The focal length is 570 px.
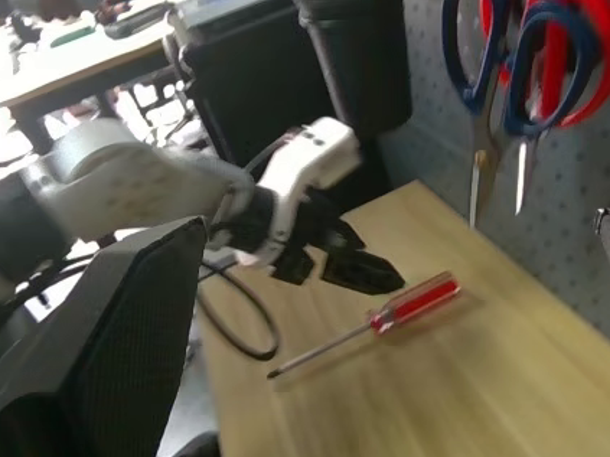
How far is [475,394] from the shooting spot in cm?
40.8

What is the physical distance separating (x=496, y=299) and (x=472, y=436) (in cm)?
12.9

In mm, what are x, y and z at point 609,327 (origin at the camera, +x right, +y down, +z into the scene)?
(215, 71, 391)

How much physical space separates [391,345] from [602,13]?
1.042 ft

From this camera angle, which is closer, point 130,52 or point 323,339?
point 323,339

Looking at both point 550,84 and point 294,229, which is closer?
point 550,84

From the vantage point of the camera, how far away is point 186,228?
100 mm

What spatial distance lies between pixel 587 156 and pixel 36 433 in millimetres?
328

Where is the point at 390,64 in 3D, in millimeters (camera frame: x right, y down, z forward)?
(61, -118, 399)

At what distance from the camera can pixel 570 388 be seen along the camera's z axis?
0.382m

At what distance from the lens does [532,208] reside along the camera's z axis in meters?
0.419

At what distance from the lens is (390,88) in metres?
0.411

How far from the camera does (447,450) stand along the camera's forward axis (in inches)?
15.00

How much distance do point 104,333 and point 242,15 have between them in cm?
77.8

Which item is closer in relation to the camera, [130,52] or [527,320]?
[527,320]

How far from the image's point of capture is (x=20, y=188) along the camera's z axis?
31.9 centimetres

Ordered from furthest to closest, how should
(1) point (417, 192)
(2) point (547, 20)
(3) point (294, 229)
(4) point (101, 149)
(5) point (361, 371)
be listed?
(1) point (417, 192), (5) point (361, 371), (3) point (294, 229), (4) point (101, 149), (2) point (547, 20)

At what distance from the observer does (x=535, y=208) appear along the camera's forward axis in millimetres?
417

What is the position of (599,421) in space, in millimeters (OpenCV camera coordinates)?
(188, 124, 356)

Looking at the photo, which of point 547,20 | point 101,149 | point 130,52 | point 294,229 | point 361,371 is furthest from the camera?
point 130,52

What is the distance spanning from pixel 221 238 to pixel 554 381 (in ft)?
0.817

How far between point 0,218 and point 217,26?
0.536 metres

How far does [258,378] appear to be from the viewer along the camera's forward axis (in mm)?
504
